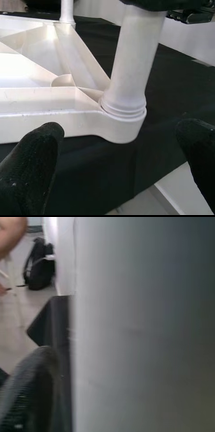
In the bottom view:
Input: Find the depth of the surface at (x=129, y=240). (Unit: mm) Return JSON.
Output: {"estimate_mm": 69}
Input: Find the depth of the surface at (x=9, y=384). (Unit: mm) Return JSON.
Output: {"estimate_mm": 76}
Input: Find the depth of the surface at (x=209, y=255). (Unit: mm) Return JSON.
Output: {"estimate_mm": 65}
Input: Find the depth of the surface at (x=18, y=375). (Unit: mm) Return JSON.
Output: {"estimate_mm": 78}
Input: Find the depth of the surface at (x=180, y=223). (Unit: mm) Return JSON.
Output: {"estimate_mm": 63}
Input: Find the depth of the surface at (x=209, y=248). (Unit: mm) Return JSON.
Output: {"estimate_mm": 64}
